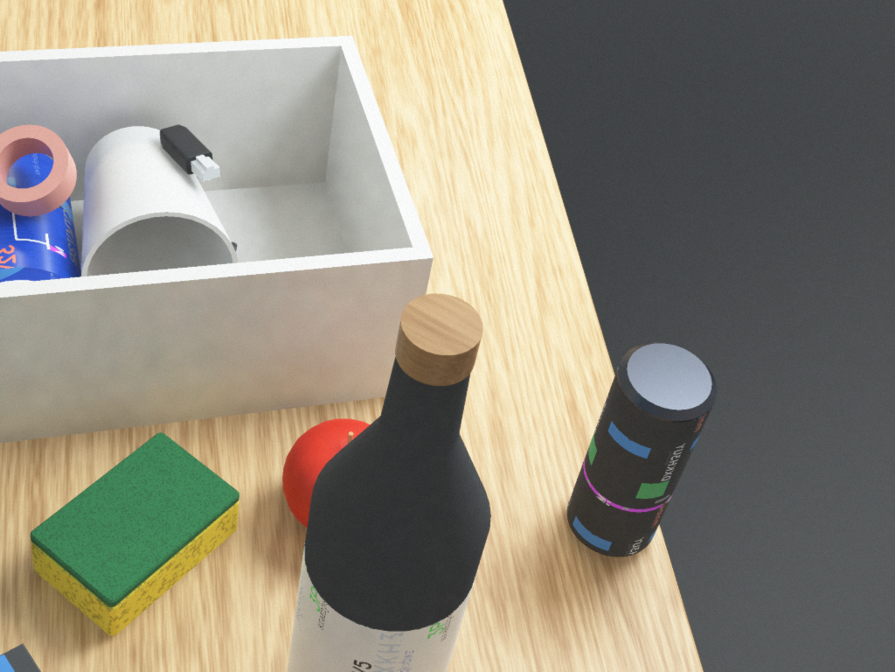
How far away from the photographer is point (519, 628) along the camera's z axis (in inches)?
31.05

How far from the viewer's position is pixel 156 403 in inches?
32.64

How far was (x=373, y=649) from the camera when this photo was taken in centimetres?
61.6

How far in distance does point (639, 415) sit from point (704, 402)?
34 millimetres

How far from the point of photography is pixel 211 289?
2.525ft

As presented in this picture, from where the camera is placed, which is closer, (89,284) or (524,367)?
(89,284)

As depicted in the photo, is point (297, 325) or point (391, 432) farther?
point (297, 325)

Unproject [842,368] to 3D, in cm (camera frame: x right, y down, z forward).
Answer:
(60.0, 5.0, 218.4)

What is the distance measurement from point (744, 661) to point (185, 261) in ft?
3.790

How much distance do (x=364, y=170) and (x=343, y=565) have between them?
0.364m

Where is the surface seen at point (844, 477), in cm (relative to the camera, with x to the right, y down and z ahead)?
(56.3, 20.0, 204.1)

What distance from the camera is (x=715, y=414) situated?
2.084 m

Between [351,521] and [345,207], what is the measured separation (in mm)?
407

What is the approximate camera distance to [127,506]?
761 mm

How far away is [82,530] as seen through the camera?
74.7cm

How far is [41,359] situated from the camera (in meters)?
0.775

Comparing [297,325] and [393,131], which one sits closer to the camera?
[297,325]
